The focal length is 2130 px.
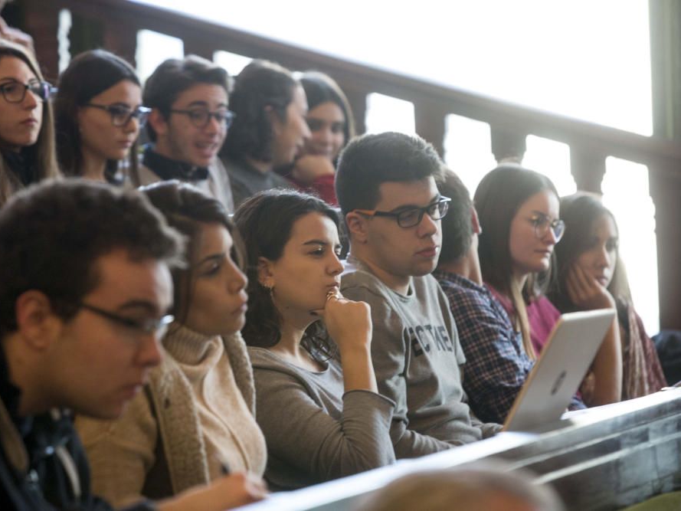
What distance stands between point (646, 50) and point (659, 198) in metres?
1.17

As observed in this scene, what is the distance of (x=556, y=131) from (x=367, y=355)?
9.80ft

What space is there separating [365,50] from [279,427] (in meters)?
5.05

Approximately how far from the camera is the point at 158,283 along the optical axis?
224 cm

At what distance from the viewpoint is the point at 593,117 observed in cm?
846

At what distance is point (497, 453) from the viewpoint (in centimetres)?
270

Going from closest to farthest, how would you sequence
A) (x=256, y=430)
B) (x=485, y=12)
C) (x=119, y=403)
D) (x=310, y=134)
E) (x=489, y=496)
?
(x=489, y=496) < (x=119, y=403) < (x=256, y=430) < (x=310, y=134) < (x=485, y=12)

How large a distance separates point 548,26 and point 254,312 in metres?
5.12

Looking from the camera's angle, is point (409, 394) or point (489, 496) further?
point (409, 394)

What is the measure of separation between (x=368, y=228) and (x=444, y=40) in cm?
428

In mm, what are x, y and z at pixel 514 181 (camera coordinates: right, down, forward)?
(423, -181, 5177)

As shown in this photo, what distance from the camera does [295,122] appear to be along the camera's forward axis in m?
6.30

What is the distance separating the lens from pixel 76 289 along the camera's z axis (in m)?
2.12

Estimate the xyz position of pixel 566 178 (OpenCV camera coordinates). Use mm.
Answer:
(705, -239, 6646)

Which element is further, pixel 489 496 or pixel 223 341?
pixel 223 341

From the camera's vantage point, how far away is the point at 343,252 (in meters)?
4.79

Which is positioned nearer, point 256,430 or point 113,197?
point 113,197

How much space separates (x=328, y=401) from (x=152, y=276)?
135cm

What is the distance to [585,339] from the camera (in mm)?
3104

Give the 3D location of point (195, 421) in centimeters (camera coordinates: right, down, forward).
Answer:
(-18, 21, 267)

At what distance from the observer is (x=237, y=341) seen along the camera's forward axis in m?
3.14

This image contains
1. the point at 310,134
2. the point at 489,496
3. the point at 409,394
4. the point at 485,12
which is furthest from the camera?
the point at 485,12

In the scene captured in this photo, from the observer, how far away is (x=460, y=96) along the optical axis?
244 inches
